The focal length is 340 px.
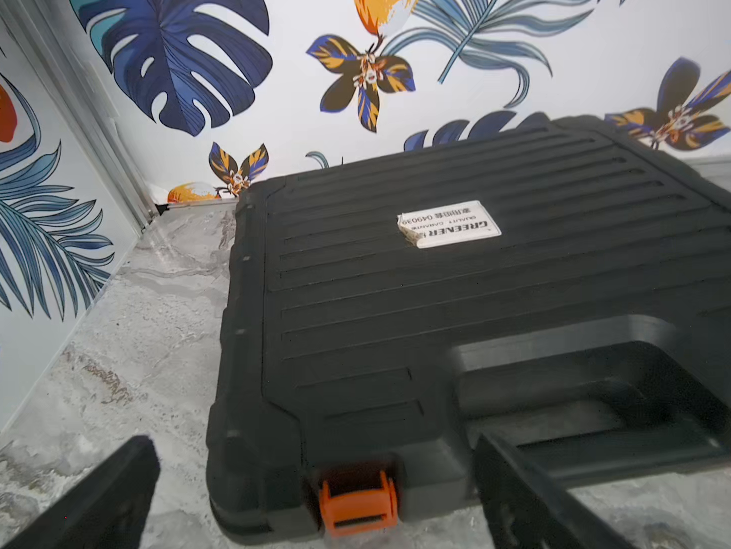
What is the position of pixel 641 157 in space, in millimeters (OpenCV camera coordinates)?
(212, -86, 298)

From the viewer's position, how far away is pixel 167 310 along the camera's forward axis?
31.6 cm

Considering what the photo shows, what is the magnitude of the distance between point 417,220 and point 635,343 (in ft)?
0.455

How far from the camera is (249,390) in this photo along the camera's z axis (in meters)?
0.172

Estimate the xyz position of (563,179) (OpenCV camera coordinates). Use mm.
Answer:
(150, -69, 285)

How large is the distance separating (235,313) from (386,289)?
0.326 feet

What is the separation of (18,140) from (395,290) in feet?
1.345

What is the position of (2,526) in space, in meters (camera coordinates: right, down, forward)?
(-0.245, 0.160, 0.196)

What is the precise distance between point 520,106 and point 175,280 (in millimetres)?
433

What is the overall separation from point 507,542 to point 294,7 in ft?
1.384

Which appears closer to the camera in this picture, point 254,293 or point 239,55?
point 254,293

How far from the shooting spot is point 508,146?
327 mm

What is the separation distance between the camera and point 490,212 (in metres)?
0.264

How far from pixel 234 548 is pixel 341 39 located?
16.84 inches

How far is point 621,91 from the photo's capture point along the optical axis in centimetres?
40.2

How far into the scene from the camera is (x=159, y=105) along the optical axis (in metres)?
0.392

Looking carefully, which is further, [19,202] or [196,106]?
[196,106]

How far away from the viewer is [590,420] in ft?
0.757

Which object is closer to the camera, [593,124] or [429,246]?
[429,246]

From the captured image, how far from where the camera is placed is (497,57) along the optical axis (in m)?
0.378

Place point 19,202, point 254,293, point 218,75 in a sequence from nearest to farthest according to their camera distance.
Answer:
point 254,293, point 19,202, point 218,75

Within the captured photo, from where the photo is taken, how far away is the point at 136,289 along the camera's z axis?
340 mm

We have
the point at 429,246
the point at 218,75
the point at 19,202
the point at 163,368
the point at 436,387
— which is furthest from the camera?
the point at 218,75
